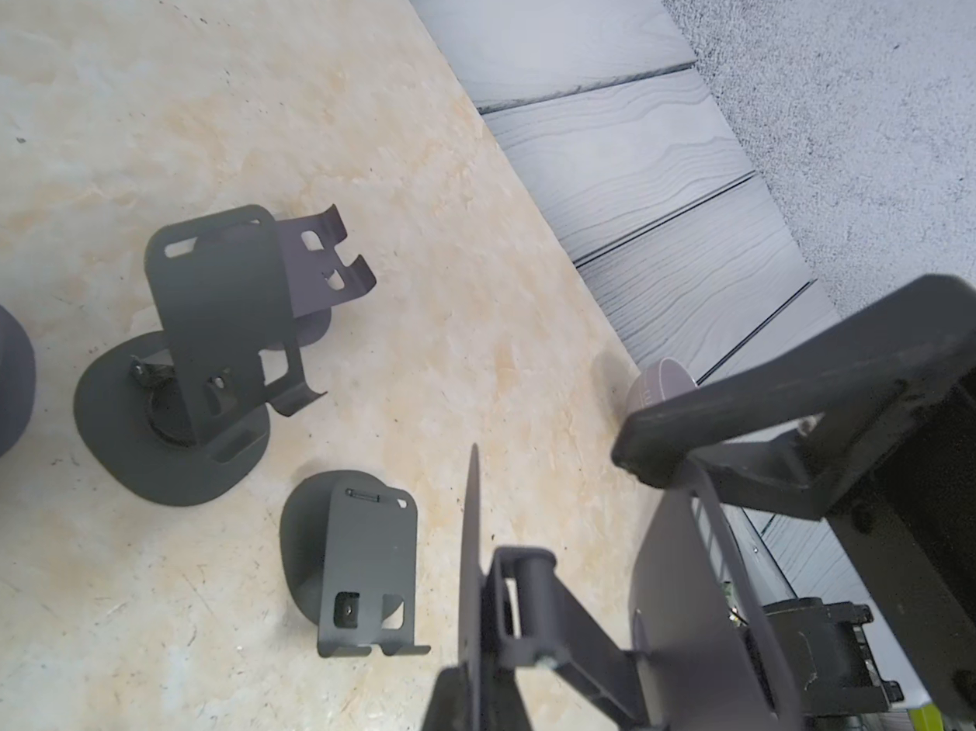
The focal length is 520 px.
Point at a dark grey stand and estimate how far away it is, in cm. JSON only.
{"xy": [349, 522], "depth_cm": 26.8}
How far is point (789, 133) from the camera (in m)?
0.54
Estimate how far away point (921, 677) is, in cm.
12.2
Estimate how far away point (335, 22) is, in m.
0.48
